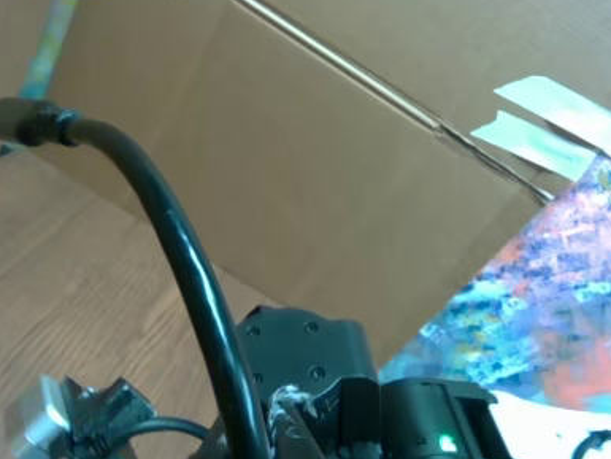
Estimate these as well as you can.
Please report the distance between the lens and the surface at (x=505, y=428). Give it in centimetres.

30.4 cm.

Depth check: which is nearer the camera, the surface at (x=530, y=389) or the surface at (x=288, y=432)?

The surface at (x=288, y=432).

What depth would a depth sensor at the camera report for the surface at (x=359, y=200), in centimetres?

90.3 cm.

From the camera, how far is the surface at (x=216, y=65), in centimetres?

83.1 cm.

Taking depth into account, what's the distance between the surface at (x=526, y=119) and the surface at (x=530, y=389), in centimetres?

55.0 cm.

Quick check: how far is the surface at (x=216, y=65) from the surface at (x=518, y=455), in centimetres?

71.6 cm.

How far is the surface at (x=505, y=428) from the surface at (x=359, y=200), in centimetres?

62.2 cm.

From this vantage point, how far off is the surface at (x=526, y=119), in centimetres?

80.8 cm.

